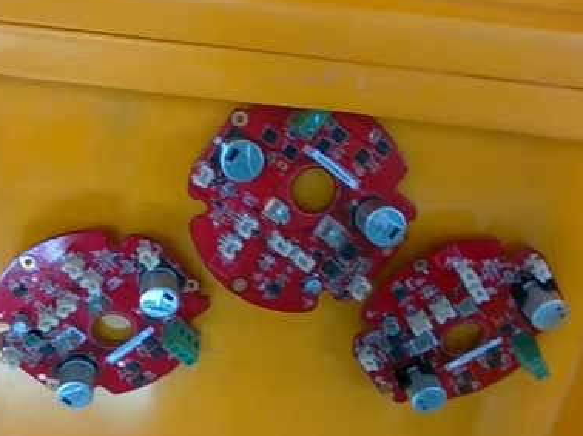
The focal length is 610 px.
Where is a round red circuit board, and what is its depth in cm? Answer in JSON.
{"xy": [424, 308], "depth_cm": 26.1}
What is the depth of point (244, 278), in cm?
25.3
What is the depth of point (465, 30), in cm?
16.8
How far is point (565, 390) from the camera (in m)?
0.288
